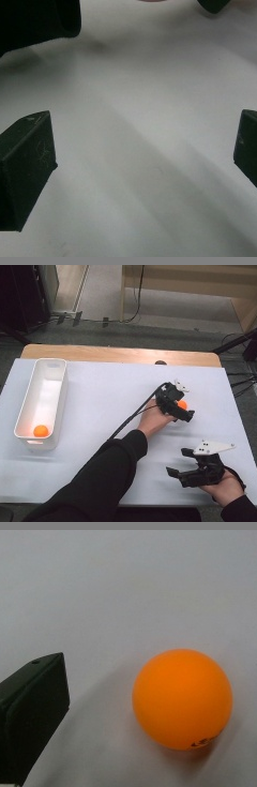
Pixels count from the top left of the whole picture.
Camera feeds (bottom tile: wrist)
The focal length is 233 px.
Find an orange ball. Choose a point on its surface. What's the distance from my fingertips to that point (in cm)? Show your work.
Where the fingertips would meet: pixel (176, 662), depth ~ 11.2 cm
Orange ball: pixel (182, 699), depth ~ 8.1 cm
Ahead = object depth - fingertip depth = 8.1 - 11.2 = -3.1 cm
Right of the fingertips ~ 0.0 cm
Down from the fingertips ~ 1.2 cm
Distance = sqrt(ahead**2 + right**2 + down**2) = sqrt((-3.1)**2 + 0.0**2 + 1.2**2) = 3.3 cm
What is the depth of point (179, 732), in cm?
8.3
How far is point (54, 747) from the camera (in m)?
0.10
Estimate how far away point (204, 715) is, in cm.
8.2
